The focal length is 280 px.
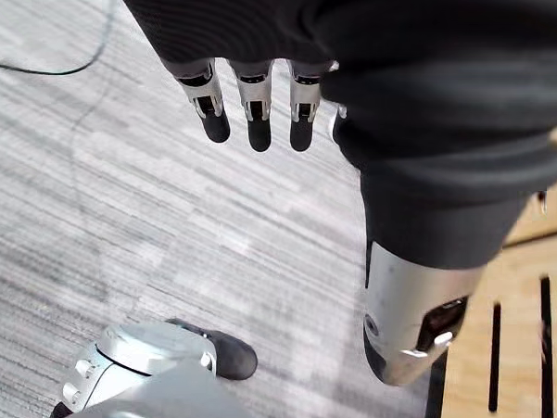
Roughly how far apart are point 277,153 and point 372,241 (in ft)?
2.286

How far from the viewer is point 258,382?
53.4cm

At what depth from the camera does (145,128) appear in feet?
2.269

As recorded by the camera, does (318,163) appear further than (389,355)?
Yes

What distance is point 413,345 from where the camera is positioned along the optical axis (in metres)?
0.099

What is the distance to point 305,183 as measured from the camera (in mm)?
746

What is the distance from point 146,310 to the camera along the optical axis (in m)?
0.535

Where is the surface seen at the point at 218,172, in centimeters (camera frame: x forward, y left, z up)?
(69.3, 14.8, 8.9)

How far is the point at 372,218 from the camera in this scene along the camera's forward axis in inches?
3.10

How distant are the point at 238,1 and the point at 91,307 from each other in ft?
1.990

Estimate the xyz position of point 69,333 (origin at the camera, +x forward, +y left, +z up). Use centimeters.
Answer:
(49.4, 36.6, -21.7)

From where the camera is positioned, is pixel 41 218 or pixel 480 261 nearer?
pixel 480 261

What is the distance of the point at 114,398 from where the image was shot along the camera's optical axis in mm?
191

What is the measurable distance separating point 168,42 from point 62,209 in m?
0.632

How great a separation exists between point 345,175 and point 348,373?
49.2cm

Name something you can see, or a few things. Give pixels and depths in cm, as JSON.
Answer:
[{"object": "floor", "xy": [121, 215], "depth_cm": 59.5}]

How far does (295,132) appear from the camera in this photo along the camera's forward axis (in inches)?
6.90

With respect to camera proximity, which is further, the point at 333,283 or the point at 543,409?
the point at 333,283
